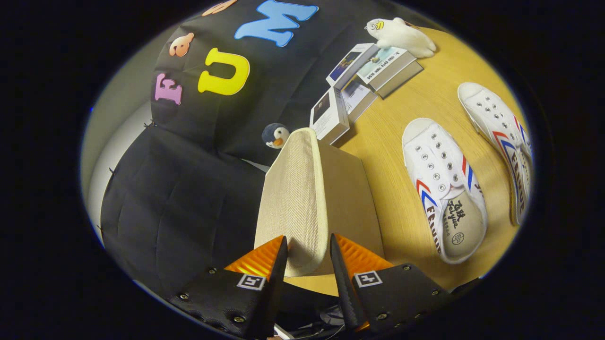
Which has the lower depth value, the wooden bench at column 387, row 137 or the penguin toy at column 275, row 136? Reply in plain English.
Comparing the wooden bench at column 387, row 137 and the penguin toy at column 275, row 136, the smaller distance from the camera belongs to the wooden bench.
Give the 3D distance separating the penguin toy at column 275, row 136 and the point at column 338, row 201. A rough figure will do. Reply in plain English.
The vector from the penguin toy at column 275, row 136 to the point at column 338, row 201 has a length of 418 mm.
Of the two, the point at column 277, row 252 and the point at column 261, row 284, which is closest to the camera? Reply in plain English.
Between the point at column 277, row 252 and the point at column 261, row 284, the one more in the foreground is the point at column 261, row 284.
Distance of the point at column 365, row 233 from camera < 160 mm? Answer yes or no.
no
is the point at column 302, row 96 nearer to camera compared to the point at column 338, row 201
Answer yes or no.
no
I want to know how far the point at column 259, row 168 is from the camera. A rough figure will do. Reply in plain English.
Judging by eye, the point at column 259, row 168 is 1131 mm from the camera.
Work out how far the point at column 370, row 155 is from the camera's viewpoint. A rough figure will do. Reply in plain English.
The point at column 370, row 155 appears at a camera distance of 337 mm.
